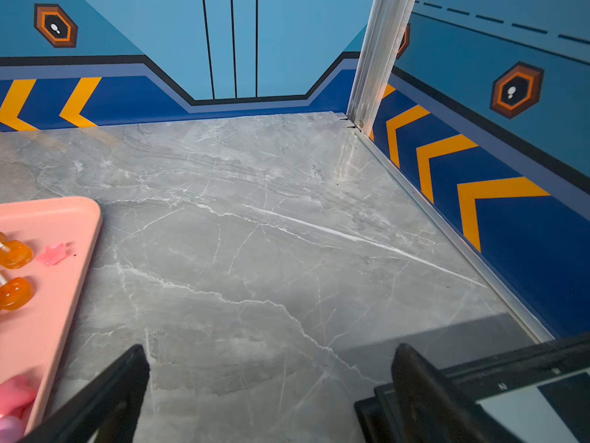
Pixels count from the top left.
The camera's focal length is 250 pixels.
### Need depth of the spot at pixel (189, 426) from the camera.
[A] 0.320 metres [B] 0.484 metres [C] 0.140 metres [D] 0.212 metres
[C] 0.140 metres

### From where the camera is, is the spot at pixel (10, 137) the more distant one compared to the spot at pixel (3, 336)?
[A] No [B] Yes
[B] Yes

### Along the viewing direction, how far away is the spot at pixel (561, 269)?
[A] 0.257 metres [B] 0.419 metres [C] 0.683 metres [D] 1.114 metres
[A] 0.257 metres

